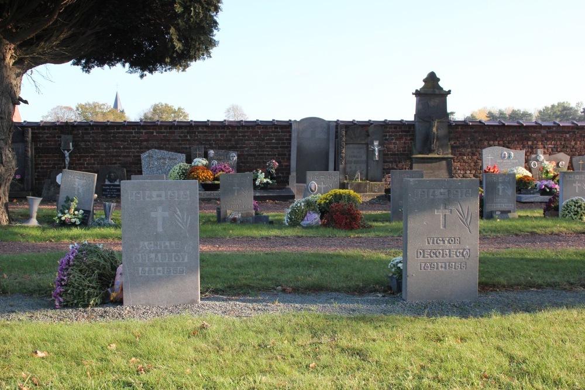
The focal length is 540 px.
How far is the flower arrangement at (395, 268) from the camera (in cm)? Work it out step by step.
Endpoints: (399, 256), (398, 279)
Real span ≈ 24.9 cm
Apparent span = √((399 - 398)² + (279 - 256)²) = 23 px
Distance from the camera = focal length × real span / apparent span = 540 × 24.9 / 23 = 584.6 cm
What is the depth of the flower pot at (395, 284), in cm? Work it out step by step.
Endpoints: (393, 275), (399, 292)
Real span ≈ 19.7 cm
Apparent span = √((399 - 393)² + (292 - 275)²) = 18 px
Distance from the camera = focal length × real span / apparent span = 540 × 19.7 / 18 = 591.0 cm
